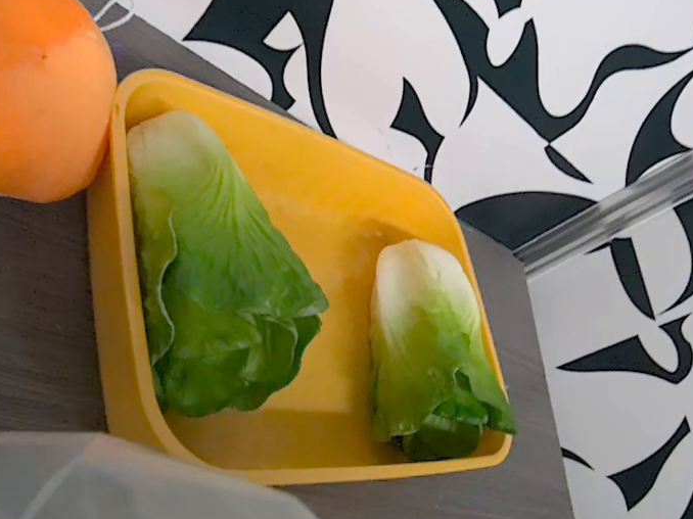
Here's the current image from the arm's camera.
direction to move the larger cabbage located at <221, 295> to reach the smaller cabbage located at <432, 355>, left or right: right
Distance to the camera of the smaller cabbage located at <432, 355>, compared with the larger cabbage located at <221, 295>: farther.
